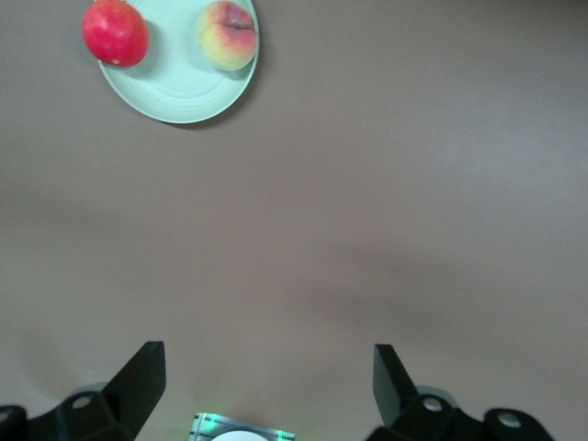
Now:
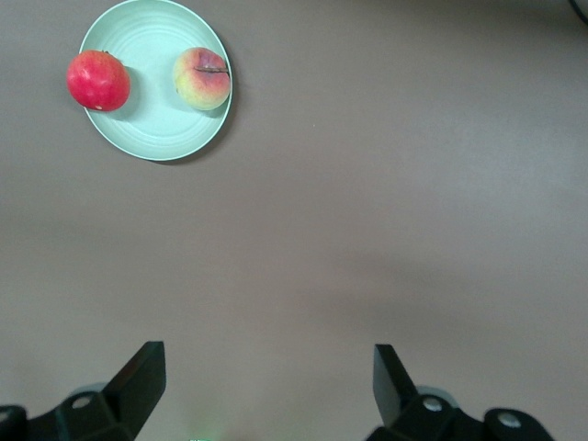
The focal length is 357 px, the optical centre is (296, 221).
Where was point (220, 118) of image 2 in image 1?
[244, 81]
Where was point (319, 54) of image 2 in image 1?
[351, 17]
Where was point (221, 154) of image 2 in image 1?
[242, 120]
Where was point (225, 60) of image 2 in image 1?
[252, 16]
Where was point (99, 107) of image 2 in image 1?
[116, 62]
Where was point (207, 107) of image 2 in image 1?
[230, 67]
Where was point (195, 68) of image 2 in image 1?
[221, 22]
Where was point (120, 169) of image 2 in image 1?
[135, 131]
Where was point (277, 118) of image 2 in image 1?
[303, 84]
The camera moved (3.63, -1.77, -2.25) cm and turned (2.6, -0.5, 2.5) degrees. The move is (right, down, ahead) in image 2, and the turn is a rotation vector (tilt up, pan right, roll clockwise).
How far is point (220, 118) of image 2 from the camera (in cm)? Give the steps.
Same point in image 1: (244, 81)
Lens distortion: small
Corrected for the turn = (244, 81) rotated by (-2.6, 0.5, -2.5) degrees = (242, 102)
Parallax in x = 242 − 220 = 22 px
Pixels from centre = 242 − 296 = -54 px
Depth = (focal length × move right − pixels from centre × move ahead) / parallax = (357 × 3.63 − (-54) × (-2.25)) / 22 = (1295.91 − 121.5) / 22 = 1174.41 / 22 = 53.4 cm
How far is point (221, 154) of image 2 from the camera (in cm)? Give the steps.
Same point in image 1: (242, 120)
Lens distortion: small
Corrected for the turn = (242, 120) rotated by (-2.6, 0.5, -2.5) degrees = (242, 140)
Parallax in x = 242 − 221 = 21 px
Pixels from centre = 242 − 296 = -54 px
Depth = (focal length × move right − pixels from centre × move ahead) / parallax = (357 × 3.63 − (-54) × (-2.25)) / 21 = (1295.91 − 121.5) / 21 = 1174.41 / 21 = 55.9 cm
